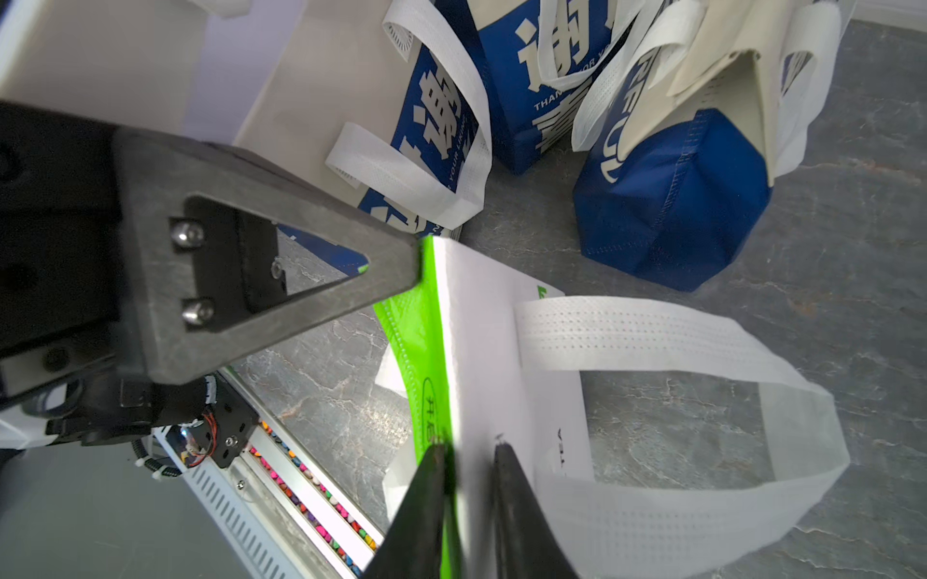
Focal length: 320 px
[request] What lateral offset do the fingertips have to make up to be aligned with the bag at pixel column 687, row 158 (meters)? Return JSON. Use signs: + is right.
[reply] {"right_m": 0.144}
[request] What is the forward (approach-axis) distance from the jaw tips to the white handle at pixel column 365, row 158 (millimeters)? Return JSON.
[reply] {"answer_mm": 134}
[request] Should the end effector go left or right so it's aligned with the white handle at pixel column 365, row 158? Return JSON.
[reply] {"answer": "left"}
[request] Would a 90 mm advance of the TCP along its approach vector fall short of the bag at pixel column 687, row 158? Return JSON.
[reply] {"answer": true}
